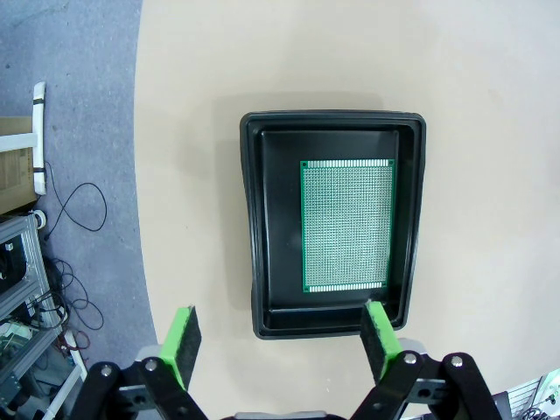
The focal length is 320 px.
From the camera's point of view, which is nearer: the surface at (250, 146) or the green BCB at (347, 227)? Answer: surface at (250, 146)
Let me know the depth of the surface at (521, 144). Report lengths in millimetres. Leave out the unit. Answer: 248
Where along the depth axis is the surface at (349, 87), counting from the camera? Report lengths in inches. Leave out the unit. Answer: 9.3
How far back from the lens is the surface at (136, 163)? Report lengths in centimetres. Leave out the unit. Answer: 24.8
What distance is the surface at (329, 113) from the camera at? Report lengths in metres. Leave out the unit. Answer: 0.209
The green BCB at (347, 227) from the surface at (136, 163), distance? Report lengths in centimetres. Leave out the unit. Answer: 18.8
